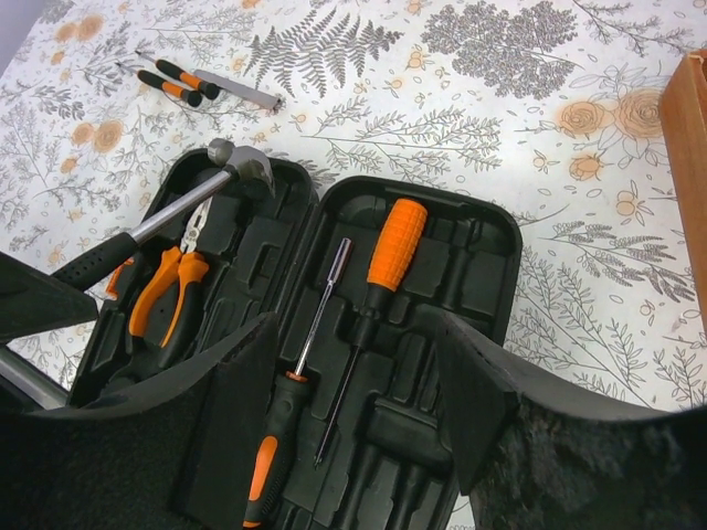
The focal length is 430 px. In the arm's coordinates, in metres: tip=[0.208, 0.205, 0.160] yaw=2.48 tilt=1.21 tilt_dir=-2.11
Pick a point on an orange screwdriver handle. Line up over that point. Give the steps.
Orange screwdriver handle: pixel (396, 245)
Where the gripper would land: (425, 362)
Gap right in the picture ≈ -0.015 m
Gap up in the picture ≈ 0.076 m
Picture right, in the arm's axes = (cos(yaw), sin(yaw)) = (cos(2.48), sin(2.48)) = (-0.789, 0.614)
Picture up, in the arm's axes = (-sin(yaw), cos(yaw)) = (-0.614, -0.789)
Move = gap right * picture right + gap up * picture up = -0.015 * (-0.789, 0.614) + 0.076 * (-0.614, -0.789) = (-0.035, -0.069) m
Target = tip + move = (0.208, 0.205) + (-0.035, -0.069) = (0.173, 0.136) m
Length of the move = sqrt((-0.035)^2 + (-0.069)^2) = 0.077 m
Lined up already (within 0.02 m)? 0.077 >= 0.02, so no
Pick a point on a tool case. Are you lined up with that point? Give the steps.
Tool case: pixel (268, 247)
Where the gripper would land: (425, 362)
Gap right in the picture ≈ -0.114 m
Gap up in the picture ≈ 0.088 m
Picture right, in the arm's axes = (cos(yaw), sin(yaw)) = (cos(2.48), sin(2.48)) = (-0.789, 0.614)
Picture up, in the arm's axes = (-sin(yaw), cos(yaw)) = (-0.614, -0.789)
Move = gap right * picture right + gap up * picture up = -0.114 * (-0.789, 0.614) + 0.088 * (-0.614, -0.789) = (0.036, -0.139) m
Target = tip + move = (0.208, 0.205) + (0.036, -0.139) = (0.244, 0.066) m
Length of the move = sqrt(0.036^2 + (-0.139)^2) = 0.144 m
Lined up (within 0.02 m)? 0.144 >= 0.02, so no
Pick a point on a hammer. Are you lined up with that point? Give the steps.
Hammer: pixel (246, 162)
Where the gripper would land: (425, 362)
Gap right in the picture ≈ -0.108 m
Gap up in the picture ≈ 0.134 m
Picture right, in the arm's axes = (cos(yaw), sin(yaw)) = (cos(2.48), sin(2.48)) = (-0.789, 0.614)
Picture up, in the arm's axes = (-sin(yaw), cos(yaw)) = (-0.614, -0.789)
Move = gap right * picture right + gap up * picture up = -0.108 * (-0.789, 0.614) + 0.134 * (-0.614, -0.789) = (0.003, -0.172) m
Target = tip + move = (0.208, 0.205) + (0.003, -0.172) = (0.211, 0.033) m
Length of the move = sqrt(0.003^2 + (-0.172)^2) = 0.172 m
Lined up (within 0.02 m)? 0.172 >= 0.02, so no
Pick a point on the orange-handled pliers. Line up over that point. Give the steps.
Orange-handled pliers: pixel (182, 264)
Where the gripper would land: (425, 362)
Gap right in the picture ≈ -0.188 m
Gap up in the picture ≈ 0.082 m
Picture right, in the arm's axes = (cos(yaw), sin(yaw)) = (cos(2.48), sin(2.48)) = (-0.789, 0.614)
Picture up, in the arm's axes = (-sin(yaw), cos(yaw)) = (-0.614, -0.789)
Move = gap right * picture right + gap up * picture up = -0.188 * (-0.789, 0.614) + 0.082 * (-0.614, -0.789) = (0.098, -0.180) m
Target = tip + move = (0.208, 0.205) + (0.098, -0.180) = (0.306, 0.025) m
Length of the move = sqrt(0.098^2 + (-0.180)^2) = 0.205 m
Lined up already (within 0.02 m)? 0.205 >= 0.02, so no
